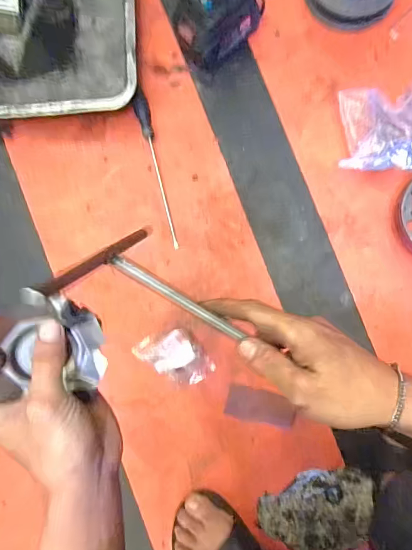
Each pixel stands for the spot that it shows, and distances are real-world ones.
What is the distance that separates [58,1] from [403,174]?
2.006 feet

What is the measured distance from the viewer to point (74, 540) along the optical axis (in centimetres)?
26.2

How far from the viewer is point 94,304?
56.3cm

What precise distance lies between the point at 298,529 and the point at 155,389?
29.8 cm

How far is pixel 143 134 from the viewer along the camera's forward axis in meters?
0.61

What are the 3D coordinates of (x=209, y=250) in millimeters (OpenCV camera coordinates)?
(7, -35, 581)

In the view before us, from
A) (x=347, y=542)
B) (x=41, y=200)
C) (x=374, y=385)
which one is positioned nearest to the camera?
(x=374, y=385)

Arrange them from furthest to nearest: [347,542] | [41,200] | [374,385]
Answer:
[41,200], [347,542], [374,385]

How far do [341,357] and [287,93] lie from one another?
48.1 centimetres

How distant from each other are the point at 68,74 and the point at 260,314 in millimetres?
564

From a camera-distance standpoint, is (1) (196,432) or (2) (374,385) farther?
(1) (196,432)

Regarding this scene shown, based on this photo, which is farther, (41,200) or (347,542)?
(41,200)

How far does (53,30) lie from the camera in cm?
65.8

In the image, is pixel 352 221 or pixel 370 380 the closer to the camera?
pixel 370 380

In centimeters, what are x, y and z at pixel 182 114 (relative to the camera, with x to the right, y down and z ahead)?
(-3.2, -24.4, 60.9)

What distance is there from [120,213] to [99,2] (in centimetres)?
34.2

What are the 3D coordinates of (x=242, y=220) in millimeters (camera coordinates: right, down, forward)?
(58, -81, 579)

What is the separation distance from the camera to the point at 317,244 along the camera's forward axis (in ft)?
1.81

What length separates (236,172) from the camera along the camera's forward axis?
0.60 m

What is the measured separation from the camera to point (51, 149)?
0.64m

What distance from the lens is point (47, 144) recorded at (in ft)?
2.09

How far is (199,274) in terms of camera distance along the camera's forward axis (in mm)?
575

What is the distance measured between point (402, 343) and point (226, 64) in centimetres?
48.3
